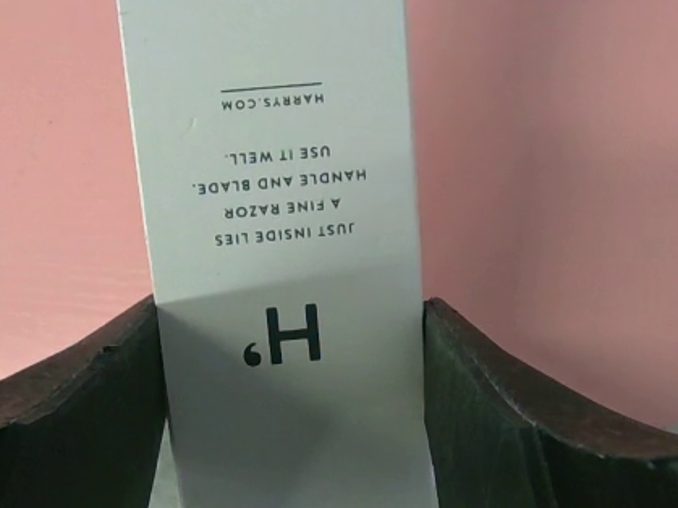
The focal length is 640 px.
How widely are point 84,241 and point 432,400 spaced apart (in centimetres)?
15.1

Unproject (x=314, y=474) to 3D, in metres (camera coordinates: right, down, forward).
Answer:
(-0.005, 0.046, 0.134)

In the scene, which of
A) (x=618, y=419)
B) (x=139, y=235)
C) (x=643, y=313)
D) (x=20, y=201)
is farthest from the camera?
(x=20, y=201)

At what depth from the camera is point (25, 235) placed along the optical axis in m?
0.233

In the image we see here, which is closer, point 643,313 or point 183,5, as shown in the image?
point 183,5

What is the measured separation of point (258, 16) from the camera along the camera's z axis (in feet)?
0.383

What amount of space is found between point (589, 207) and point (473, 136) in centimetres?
4.0

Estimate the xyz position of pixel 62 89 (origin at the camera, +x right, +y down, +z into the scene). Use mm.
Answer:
(-111, -66, 249)

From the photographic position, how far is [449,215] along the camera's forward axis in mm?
187

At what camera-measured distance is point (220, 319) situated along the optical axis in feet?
0.417

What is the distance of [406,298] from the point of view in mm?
129

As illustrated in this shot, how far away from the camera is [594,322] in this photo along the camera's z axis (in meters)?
0.168

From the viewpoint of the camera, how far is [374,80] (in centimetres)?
12.0

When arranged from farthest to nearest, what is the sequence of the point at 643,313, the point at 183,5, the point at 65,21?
the point at 65,21, the point at 643,313, the point at 183,5

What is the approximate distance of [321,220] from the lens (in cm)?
12.4

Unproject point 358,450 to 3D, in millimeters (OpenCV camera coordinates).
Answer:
(4, 41, 133)

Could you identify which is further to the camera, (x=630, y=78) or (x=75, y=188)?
(x=75, y=188)

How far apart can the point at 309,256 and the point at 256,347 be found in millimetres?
21

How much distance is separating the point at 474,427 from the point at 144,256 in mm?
151

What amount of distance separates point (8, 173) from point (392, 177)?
7.31 inches

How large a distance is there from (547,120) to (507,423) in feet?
0.427

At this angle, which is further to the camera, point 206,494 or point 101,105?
point 101,105

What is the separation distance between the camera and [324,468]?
0.134m
